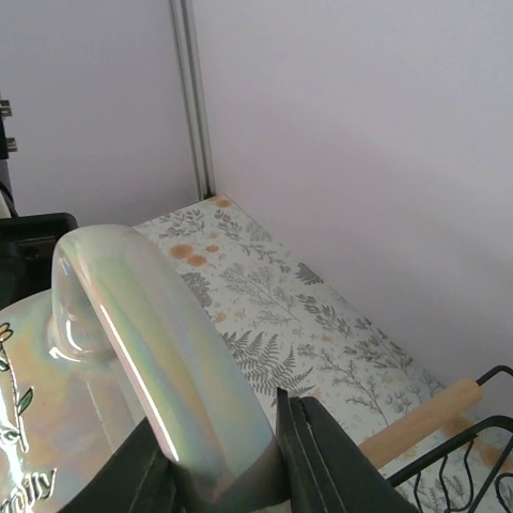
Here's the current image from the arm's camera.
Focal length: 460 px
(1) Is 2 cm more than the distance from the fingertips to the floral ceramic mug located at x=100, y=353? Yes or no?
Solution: No
